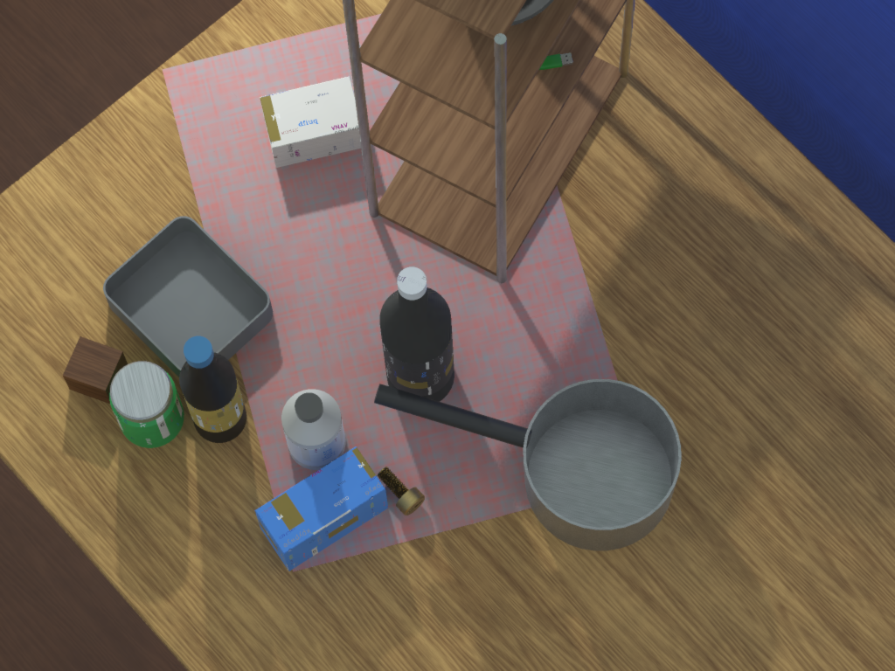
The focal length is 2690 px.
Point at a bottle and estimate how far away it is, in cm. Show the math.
Location: (313, 428)
Opposite edges: (285, 436), (342, 422)
Apparent size = √((342 - 285)² + (436 - 422)²) = 59 px
Actual size ≈ 6.3 cm
Distance from the camera = focal length · actual size / apparent size = 2690 · 6.3 / 59 = 287.2 cm
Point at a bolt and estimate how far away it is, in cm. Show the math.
Location: (402, 492)
Opposite edges: (380, 471), (417, 508)
Apparent size = √((417 - 380)² + (508 - 471)²) = 52 px
Actual size ≈ 6.0 cm
Distance from the camera = focal length · actual size / apparent size = 2690 · 6.0 / 52 = 310.4 cm
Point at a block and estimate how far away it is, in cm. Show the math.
Location: (93, 369)
Opposite edges: (85, 394), (104, 345)
Apparent size = √((104 - 85)² + (394 - 345)²) = 53 px
Actual size ≈ 5.9 cm
Distance from the camera = focal length · actual size / apparent size = 2690 · 5.9 / 53 = 299.5 cm
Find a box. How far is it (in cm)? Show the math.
Location: (311, 121)
Opposite edges: (304, 86), (320, 156)
Apparent size = √((320 - 304)² + (156 - 86)²) = 72 px
Actual size ≈ 8.3 cm
Distance from the camera = focal length · actual size / apparent size = 2690 · 8.3 / 72 = 310.1 cm
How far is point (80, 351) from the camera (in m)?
2.991
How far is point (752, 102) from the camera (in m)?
3.349
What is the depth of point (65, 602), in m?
3.906
